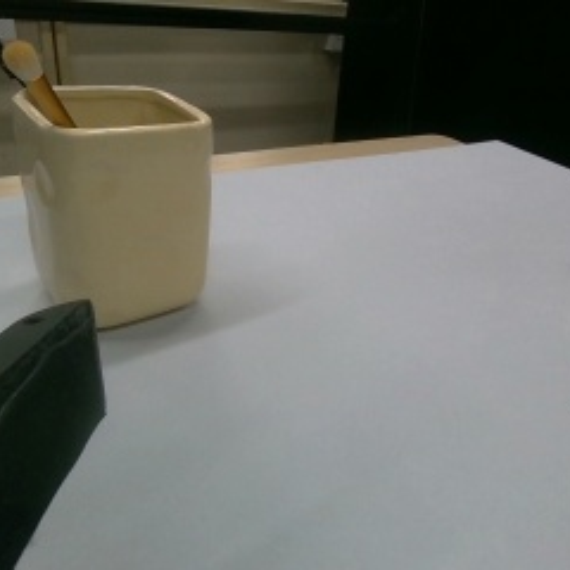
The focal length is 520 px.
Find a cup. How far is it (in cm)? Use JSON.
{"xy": [117, 172], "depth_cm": 23.2}
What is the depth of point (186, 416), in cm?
23.6
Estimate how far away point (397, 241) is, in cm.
41.8
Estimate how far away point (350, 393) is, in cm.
26.3
